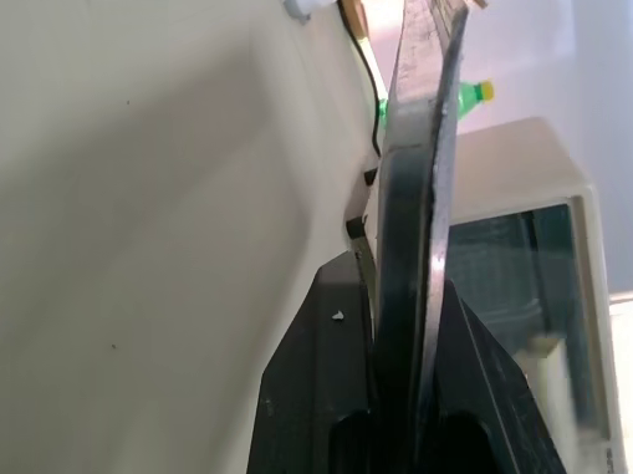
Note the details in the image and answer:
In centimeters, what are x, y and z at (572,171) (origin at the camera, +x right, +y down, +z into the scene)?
(20.5, -5.3, 38.5)

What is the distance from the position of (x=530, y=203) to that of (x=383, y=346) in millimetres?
349

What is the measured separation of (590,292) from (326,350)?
15.76 inches

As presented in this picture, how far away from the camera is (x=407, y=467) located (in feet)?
0.206

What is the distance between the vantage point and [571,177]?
1.230 feet

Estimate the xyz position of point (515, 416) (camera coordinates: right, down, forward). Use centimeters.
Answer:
(2.5, 2.2, 6.0)

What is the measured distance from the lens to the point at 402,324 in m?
0.063

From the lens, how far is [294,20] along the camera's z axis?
0.415m

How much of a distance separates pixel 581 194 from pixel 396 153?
0.355 metres

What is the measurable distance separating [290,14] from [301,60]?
38 millimetres

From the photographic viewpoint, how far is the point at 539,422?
61 millimetres

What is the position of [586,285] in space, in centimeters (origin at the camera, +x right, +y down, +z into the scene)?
(22.2, 4.0, 39.8)

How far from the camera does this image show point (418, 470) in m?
0.063

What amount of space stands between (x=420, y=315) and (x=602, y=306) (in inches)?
15.78

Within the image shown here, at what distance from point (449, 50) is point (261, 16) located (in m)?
0.307

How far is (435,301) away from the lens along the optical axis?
0.208ft

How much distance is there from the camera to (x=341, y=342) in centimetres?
6.9

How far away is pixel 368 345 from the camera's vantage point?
68 mm
